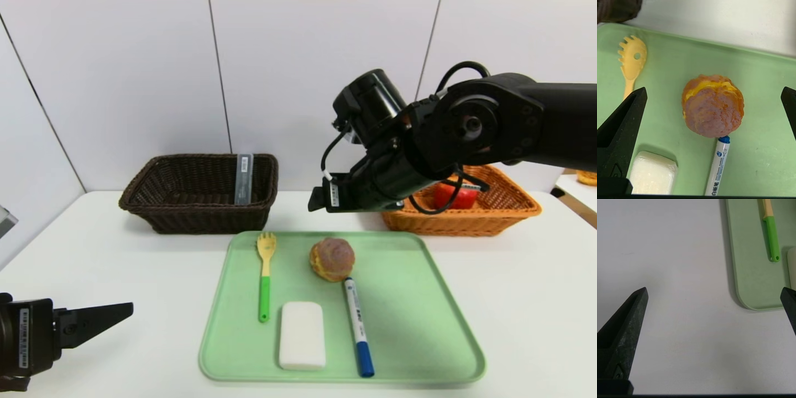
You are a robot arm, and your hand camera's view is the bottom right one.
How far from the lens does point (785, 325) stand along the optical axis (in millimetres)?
296

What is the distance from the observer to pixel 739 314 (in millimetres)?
276

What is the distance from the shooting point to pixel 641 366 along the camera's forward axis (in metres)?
0.231

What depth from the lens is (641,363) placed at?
23.1cm

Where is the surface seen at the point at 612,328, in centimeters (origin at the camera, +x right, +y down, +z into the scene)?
(-3.9, 1.4, 8.4)

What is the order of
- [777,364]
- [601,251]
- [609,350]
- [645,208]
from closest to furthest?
[609,350] < [601,251] < [645,208] < [777,364]

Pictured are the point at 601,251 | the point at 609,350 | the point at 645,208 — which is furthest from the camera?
the point at 645,208

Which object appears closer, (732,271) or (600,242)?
(600,242)

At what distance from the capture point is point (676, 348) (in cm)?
24.5

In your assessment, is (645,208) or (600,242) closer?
(600,242)

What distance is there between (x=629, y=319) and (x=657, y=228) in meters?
0.202

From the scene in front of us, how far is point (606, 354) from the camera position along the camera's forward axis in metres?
0.071

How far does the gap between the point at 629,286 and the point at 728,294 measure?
14.3 cm

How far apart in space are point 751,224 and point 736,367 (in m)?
0.232

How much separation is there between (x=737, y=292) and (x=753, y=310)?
37mm

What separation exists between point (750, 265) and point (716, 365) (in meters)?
0.164

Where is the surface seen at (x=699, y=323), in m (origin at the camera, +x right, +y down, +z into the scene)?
(0.004, 0.036, 0.257)

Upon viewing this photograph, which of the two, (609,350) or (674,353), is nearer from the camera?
(609,350)

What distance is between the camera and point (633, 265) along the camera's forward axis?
0.242 meters

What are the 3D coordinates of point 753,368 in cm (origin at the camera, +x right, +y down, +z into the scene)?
(8.7, 10.8, 27.3)

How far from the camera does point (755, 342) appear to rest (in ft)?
0.913

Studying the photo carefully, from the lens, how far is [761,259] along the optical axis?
0.966 ft

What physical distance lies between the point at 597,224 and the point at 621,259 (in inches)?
2.19
